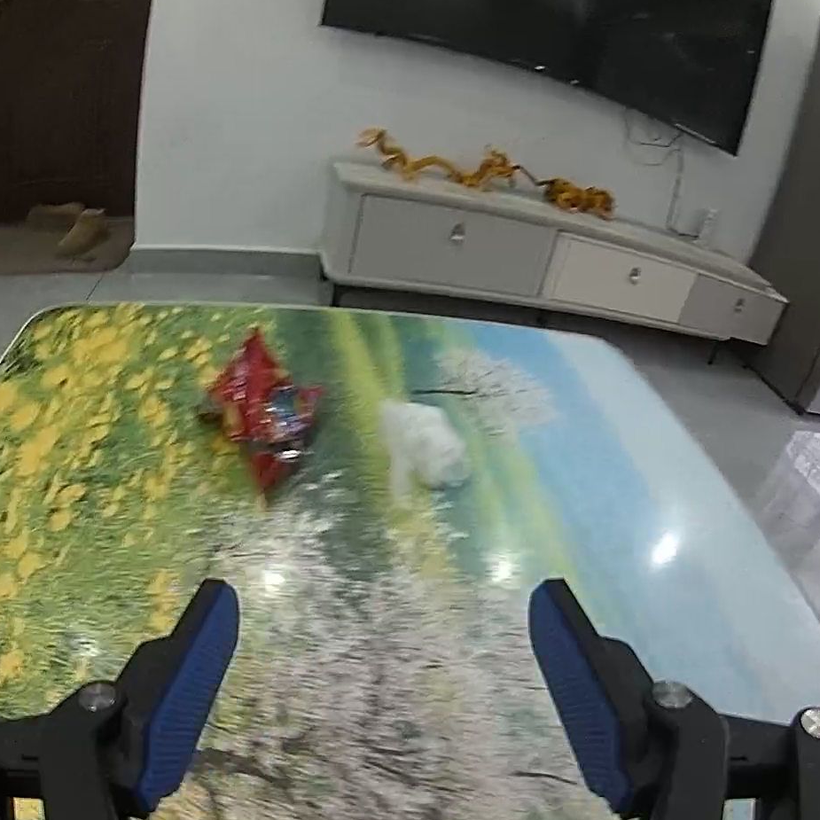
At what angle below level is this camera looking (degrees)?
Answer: Around 34°.
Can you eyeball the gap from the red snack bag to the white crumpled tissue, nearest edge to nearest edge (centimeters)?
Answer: Around 5 centimetres.
